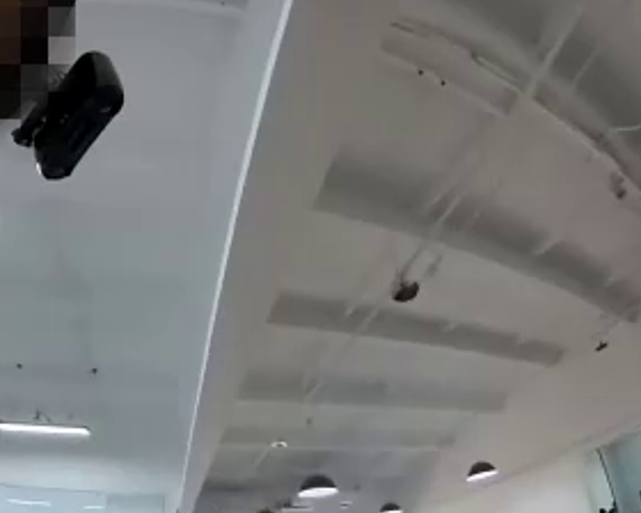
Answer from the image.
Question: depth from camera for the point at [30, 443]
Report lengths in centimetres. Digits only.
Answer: 349.6

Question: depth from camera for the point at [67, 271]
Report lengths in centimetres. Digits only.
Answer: 268.3

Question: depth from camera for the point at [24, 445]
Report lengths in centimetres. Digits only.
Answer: 341.8

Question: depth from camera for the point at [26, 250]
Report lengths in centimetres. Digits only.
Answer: 243.4

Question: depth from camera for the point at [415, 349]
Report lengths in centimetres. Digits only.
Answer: 454.3

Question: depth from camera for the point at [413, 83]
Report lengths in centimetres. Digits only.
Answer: 235.8

